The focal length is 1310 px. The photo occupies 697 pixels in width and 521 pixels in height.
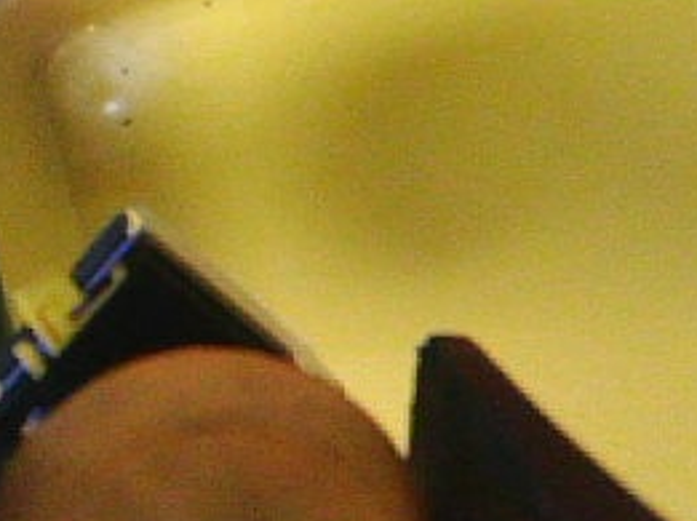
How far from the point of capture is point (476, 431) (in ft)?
0.324

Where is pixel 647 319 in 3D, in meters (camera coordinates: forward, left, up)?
(0.266, -0.057, -0.011)

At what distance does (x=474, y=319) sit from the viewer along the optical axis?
262mm

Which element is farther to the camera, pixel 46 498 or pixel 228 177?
pixel 228 177

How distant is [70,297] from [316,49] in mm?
134

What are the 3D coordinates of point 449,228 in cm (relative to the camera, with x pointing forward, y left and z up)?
(25.7, -1.9, 0.6)

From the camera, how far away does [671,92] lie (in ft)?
0.840

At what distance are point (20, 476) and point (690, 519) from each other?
0.670ft

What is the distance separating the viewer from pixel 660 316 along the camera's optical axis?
0.267m

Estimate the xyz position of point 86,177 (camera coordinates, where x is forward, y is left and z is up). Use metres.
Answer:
(0.247, 0.050, 0.015)

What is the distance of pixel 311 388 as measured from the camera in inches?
3.96

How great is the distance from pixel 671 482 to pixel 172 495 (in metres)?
0.199

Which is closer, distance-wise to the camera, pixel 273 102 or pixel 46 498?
pixel 46 498

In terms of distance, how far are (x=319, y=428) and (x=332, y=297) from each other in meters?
0.161

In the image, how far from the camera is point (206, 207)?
0.823 ft

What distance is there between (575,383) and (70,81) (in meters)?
0.114

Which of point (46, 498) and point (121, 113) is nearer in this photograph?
point (46, 498)

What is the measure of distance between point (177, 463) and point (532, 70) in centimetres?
17.3

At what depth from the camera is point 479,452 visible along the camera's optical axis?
0.097 meters

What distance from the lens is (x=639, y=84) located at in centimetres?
25.5

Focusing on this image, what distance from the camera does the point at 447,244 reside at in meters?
0.258
